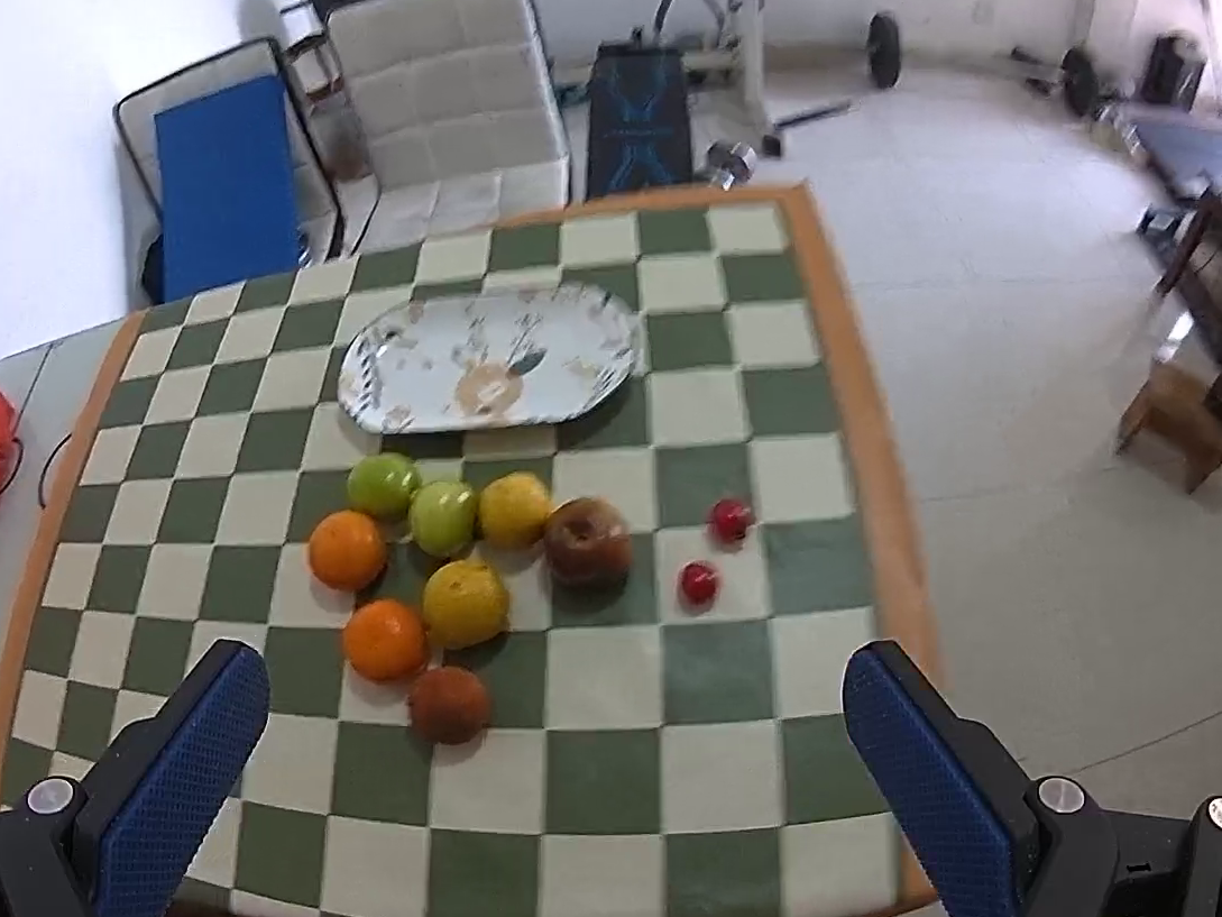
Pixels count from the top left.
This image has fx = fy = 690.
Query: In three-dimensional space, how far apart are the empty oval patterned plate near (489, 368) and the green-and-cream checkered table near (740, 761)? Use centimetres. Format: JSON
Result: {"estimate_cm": 40.7}
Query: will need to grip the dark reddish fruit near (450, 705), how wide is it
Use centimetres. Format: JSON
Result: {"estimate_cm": 5.8}
